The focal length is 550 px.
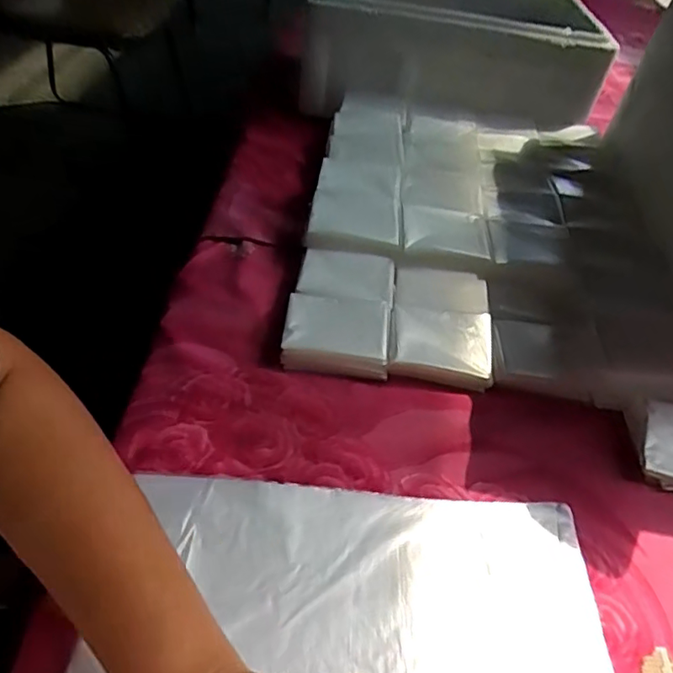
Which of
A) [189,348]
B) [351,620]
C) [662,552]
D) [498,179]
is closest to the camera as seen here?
[351,620]

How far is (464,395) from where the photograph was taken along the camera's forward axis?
1.502 ft

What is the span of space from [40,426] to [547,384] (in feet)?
1.260

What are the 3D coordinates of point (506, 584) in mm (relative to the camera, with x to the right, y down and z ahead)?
(111, 162, 362)

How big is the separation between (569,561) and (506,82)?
0.568 m

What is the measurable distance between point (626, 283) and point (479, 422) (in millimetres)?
207

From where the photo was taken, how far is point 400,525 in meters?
0.378

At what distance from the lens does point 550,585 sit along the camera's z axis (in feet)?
1.198

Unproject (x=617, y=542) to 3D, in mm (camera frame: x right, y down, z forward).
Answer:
(198, 145, 389)

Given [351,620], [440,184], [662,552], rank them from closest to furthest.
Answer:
[351,620], [662,552], [440,184]

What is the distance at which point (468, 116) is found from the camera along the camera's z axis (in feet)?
2.374

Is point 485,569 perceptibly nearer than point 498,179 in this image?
Yes

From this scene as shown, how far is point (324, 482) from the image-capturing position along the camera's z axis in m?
0.397

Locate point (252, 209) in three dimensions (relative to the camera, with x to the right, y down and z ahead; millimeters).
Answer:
(-93, -142, 618)

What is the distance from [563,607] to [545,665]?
0.039 metres

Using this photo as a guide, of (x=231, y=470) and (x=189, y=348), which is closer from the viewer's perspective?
(x=231, y=470)

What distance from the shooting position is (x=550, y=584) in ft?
1.201

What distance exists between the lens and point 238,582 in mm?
340

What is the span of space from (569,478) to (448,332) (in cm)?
14.6

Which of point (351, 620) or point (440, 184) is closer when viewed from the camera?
point (351, 620)

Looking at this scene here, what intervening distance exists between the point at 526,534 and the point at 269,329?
0.837 ft

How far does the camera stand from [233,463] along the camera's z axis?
399mm

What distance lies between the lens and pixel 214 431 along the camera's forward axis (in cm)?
41.4
